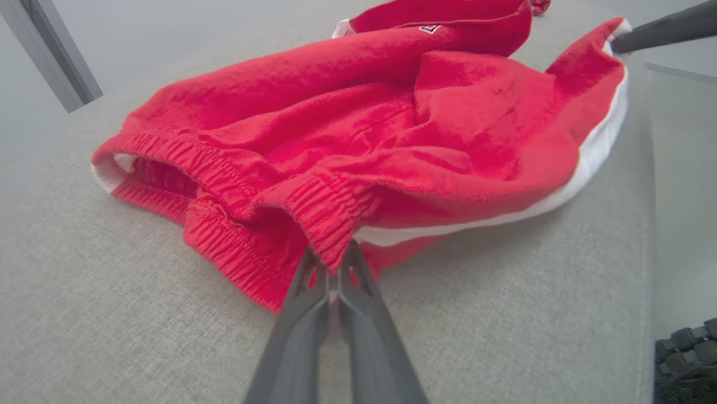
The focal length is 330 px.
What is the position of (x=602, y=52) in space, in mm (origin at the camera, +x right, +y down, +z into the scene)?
(154, -95, 215)

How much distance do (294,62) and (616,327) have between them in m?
0.219

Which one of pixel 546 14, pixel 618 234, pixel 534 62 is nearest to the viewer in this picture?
pixel 618 234

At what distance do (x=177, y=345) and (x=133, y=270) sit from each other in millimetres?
48

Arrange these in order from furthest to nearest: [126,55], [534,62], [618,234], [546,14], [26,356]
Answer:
[126,55] > [546,14] > [534,62] > [618,234] > [26,356]

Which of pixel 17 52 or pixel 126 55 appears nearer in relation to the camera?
pixel 17 52

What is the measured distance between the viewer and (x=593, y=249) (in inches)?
7.17

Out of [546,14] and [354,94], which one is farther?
[546,14]

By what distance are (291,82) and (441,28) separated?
0.345 feet

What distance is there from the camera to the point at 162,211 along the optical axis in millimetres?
172

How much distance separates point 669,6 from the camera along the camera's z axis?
705 mm

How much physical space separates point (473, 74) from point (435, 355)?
0.161 meters

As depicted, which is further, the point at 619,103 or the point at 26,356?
the point at 619,103

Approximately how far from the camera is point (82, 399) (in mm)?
114

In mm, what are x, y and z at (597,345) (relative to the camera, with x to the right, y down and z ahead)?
(104, 62, 149)

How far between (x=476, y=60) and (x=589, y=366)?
17.1cm

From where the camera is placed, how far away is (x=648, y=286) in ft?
0.568

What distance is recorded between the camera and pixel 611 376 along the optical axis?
5.54 inches

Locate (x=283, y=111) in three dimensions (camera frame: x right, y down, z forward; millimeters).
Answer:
(-43, -52, 190)

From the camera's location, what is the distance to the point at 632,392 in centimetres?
13.8

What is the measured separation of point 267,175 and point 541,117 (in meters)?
0.158

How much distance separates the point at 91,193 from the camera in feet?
0.624

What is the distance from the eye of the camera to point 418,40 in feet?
0.710
